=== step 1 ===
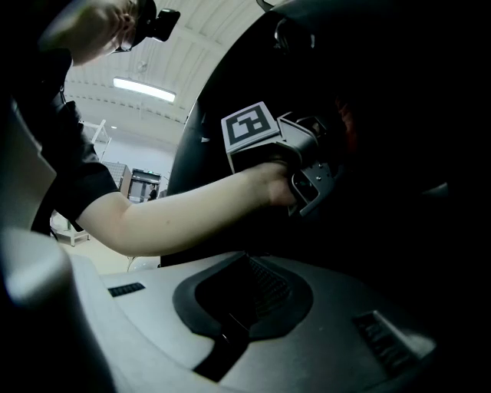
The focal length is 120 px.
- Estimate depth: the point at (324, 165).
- 115 millimetres.
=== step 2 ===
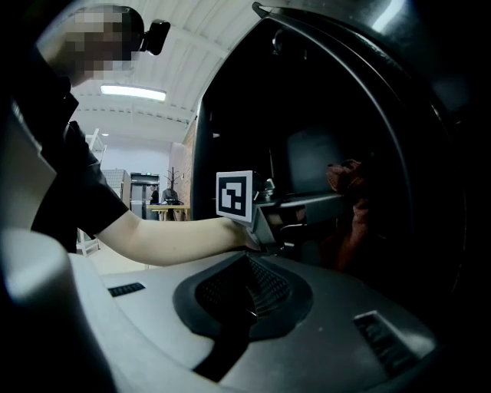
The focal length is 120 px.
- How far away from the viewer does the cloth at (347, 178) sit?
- 100 millimetres.
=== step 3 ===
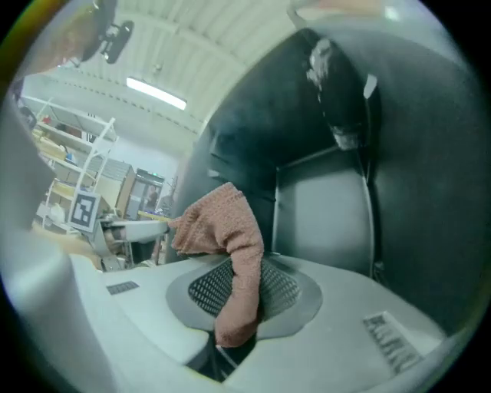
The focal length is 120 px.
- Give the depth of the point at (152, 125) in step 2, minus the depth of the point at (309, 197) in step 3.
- 1659 millimetres.
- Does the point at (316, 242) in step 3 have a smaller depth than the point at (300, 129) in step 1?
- No.
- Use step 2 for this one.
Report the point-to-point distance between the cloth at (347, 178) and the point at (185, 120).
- 3209 millimetres.
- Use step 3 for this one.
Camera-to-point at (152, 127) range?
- 2004 millimetres.
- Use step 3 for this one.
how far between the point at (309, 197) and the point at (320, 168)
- 95 millimetres.
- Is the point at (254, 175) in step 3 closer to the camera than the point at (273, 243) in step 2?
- No.
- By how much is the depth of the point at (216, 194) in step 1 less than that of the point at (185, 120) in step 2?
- 2164 millimetres.
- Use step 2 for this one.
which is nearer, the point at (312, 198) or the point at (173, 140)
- The point at (312, 198).
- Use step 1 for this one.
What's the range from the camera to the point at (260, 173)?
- 134 millimetres.
